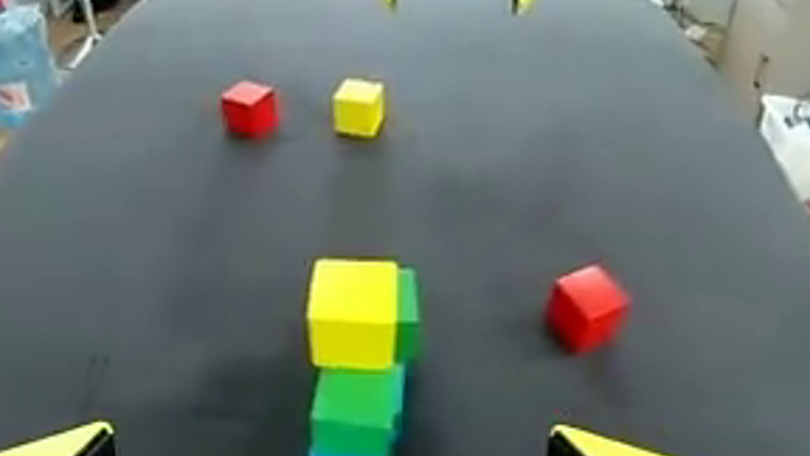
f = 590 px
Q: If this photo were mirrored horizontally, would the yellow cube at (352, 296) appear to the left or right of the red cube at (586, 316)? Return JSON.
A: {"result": "right"}
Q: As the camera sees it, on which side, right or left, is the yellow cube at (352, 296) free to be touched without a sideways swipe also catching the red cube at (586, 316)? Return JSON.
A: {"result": "left"}
